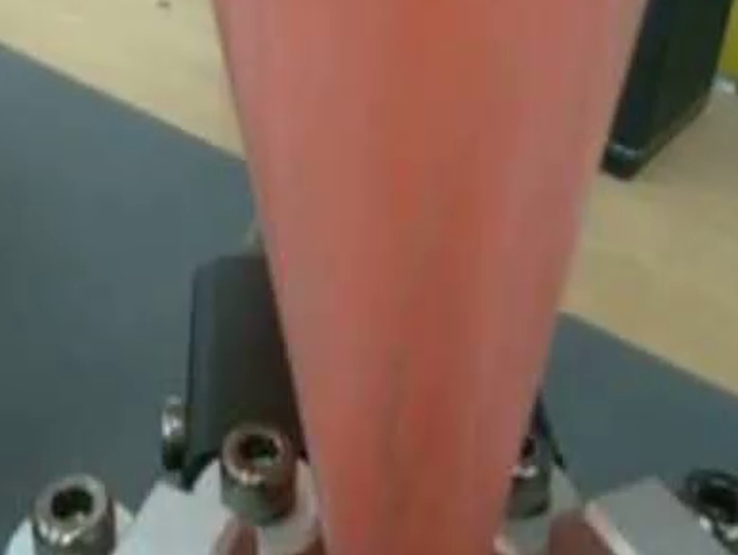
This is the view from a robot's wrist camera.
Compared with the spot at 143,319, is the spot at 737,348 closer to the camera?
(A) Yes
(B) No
B
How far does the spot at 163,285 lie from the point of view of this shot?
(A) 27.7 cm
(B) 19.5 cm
A
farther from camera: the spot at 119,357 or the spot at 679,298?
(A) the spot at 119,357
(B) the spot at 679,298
B
